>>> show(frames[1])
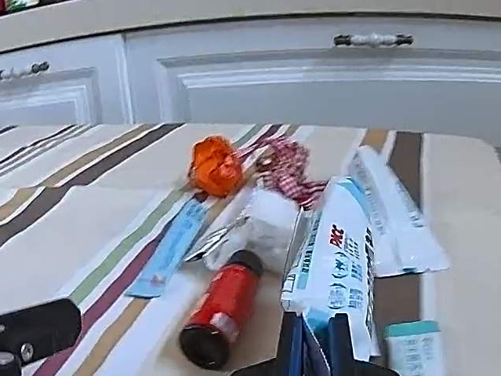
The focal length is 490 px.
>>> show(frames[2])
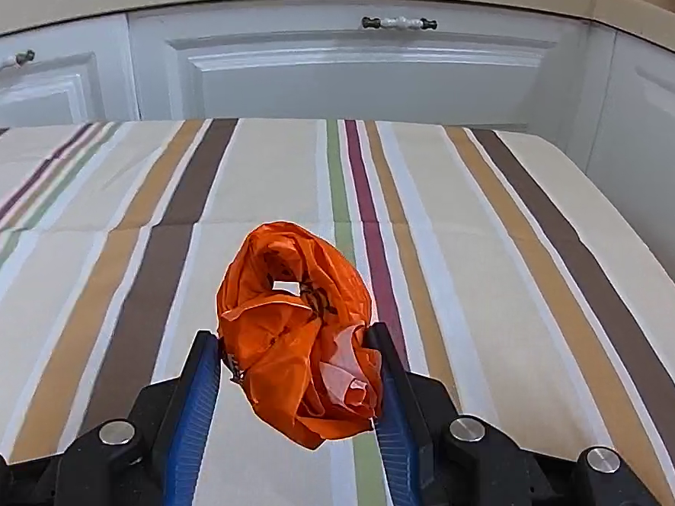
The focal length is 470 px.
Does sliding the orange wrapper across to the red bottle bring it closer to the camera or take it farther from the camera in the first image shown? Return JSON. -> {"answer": "closer"}
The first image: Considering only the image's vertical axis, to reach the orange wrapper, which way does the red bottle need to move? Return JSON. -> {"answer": "up"}
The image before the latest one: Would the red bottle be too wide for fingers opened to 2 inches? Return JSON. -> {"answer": false}
